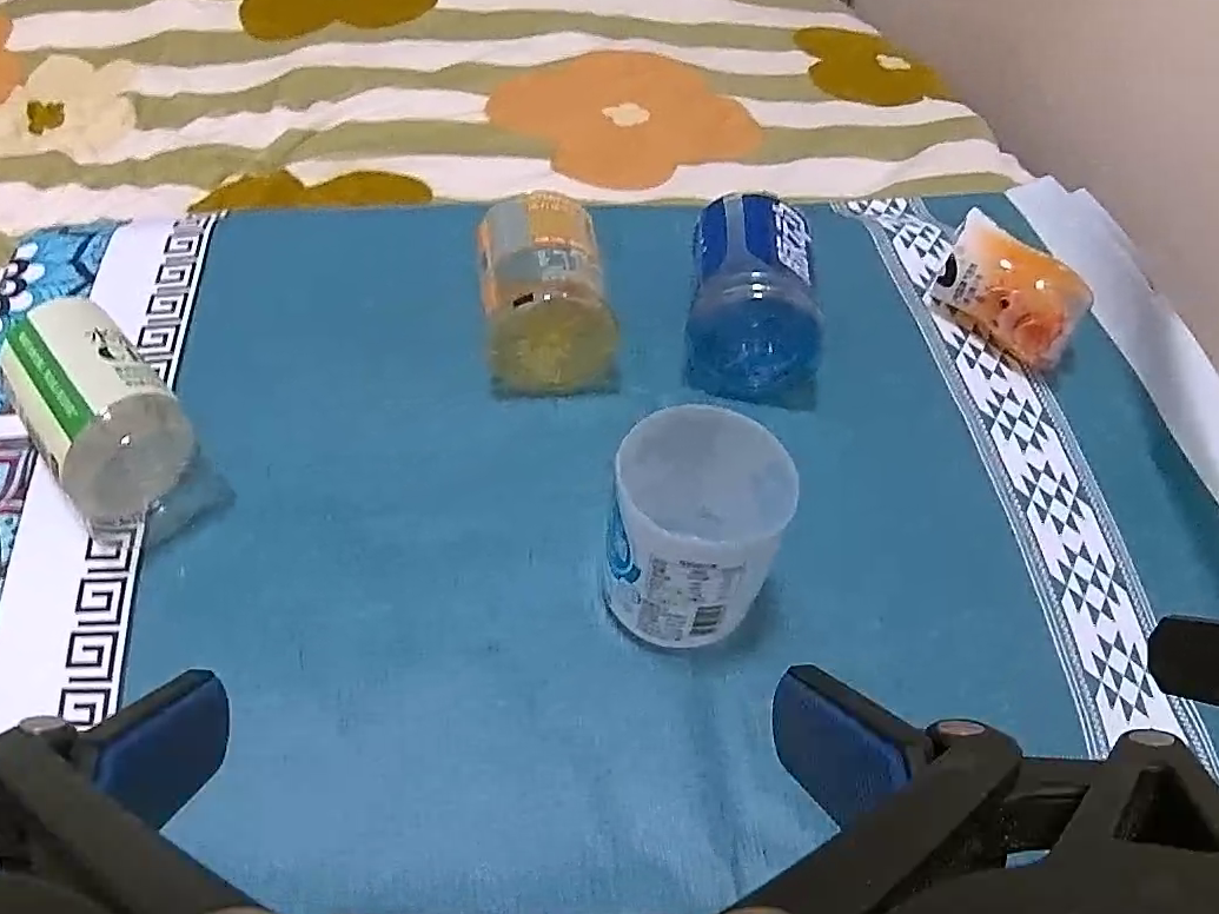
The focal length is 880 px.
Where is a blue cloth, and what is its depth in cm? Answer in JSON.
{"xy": [448, 739], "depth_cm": 30.3}
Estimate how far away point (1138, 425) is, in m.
0.40
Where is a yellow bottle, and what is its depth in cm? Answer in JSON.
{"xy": [540, 265], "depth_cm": 36.6}
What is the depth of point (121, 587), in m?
0.33
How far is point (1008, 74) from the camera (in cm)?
97.0
